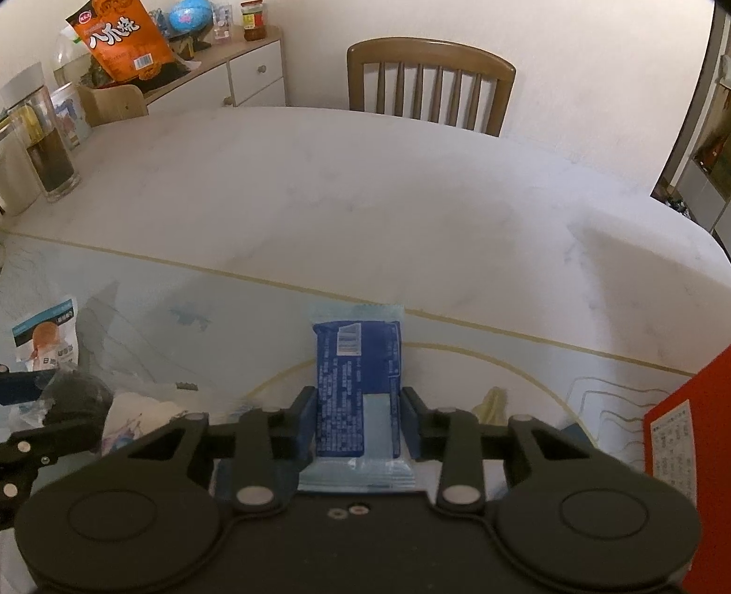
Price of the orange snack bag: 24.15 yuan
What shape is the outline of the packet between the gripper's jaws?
The packet is rectangular.
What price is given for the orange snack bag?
24.15 yuan
Next: the spot at pixel (x=271, y=347) or the spot at pixel (x=225, y=47), which is closer to the camera?
The spot at pixel (x=271, y=347), I think.
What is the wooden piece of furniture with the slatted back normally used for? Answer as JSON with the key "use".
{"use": "sitting"}
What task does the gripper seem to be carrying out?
Gripping a small packaged item
What depth does the camera see the sideboard located at (x=245, y=81) at?
769 mm from the camera.
camera to the table located at (x=367, y=193) distance pls
It's 301 mm away.
